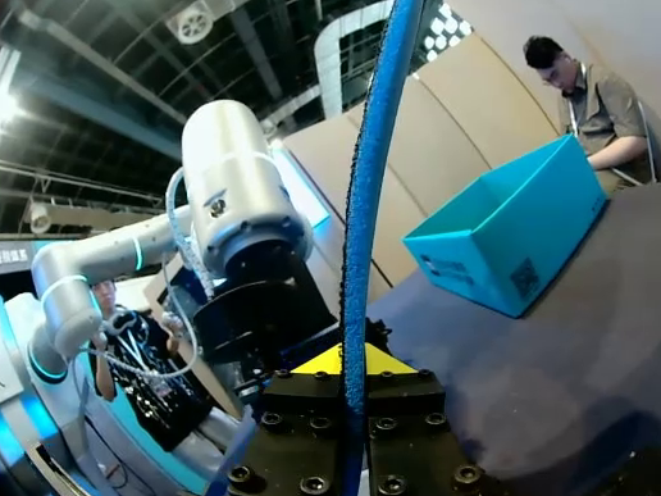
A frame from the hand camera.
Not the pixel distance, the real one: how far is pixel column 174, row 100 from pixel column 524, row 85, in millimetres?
5096 millimetres
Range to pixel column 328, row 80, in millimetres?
5070 millimetres
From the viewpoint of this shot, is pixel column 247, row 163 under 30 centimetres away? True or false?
true
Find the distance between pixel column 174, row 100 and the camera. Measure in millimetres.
3675 millimetres
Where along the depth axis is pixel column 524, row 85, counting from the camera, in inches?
65.2 inches
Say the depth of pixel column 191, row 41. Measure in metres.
2.803 metres
